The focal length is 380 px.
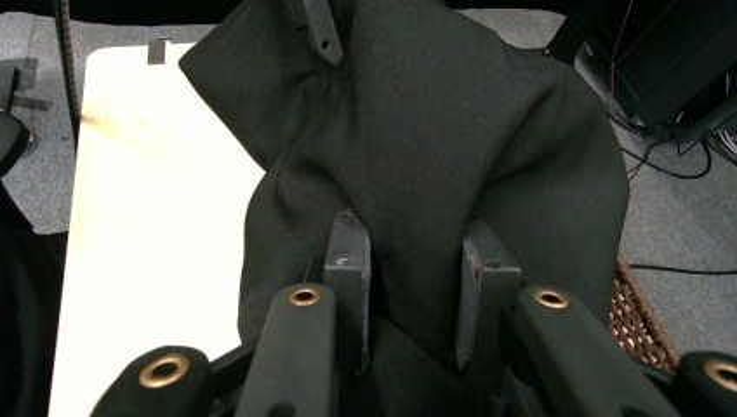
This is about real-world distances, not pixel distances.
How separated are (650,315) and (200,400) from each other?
0.371m

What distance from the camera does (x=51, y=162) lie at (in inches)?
44.04

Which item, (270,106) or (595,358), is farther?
(270,106)

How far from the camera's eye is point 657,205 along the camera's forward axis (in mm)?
1367

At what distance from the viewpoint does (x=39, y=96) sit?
1.224m

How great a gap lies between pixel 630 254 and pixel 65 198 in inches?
69.18

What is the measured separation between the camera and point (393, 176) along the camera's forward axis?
0.304ft

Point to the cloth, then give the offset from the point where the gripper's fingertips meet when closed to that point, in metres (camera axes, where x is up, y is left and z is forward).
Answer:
(435, 112), offset (0.030, -0.007, -0.022)

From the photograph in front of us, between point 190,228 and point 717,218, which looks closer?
point 190,228

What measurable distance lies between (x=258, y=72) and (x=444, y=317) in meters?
0.142

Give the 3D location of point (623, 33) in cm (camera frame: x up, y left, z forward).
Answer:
(70.0, -102.4, 150.3)

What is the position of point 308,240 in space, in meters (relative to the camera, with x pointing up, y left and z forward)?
(-0.010, 0.019, 0.122)

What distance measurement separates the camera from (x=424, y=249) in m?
0.089

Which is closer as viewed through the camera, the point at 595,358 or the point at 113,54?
the point at 595,358

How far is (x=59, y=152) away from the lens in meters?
1.139

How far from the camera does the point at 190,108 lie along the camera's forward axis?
49.3cm

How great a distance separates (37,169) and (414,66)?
141.2 centimetres

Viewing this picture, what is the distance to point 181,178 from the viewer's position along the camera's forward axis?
17.44 inches
